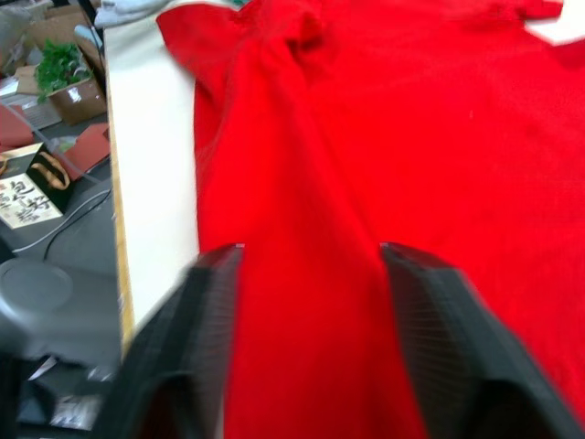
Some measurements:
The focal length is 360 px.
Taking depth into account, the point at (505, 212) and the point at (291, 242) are 3.1 in apart.
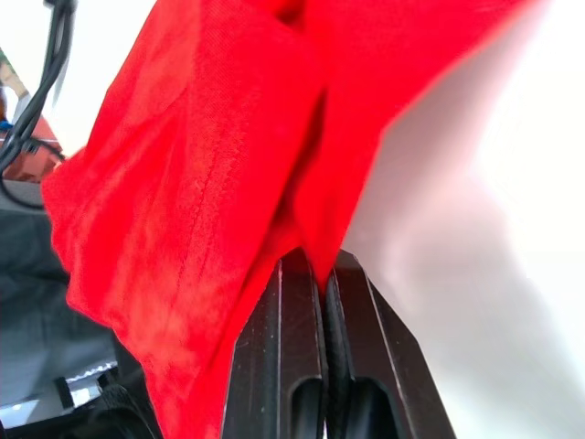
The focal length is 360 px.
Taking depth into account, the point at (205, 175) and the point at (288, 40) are 1.5 in apart.
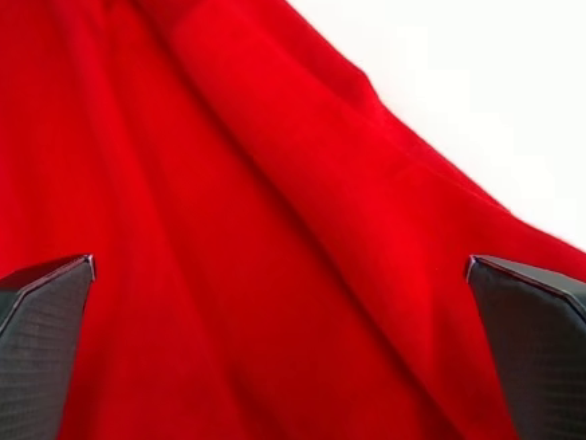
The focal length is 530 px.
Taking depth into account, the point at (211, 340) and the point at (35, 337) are 2.2 in apart.
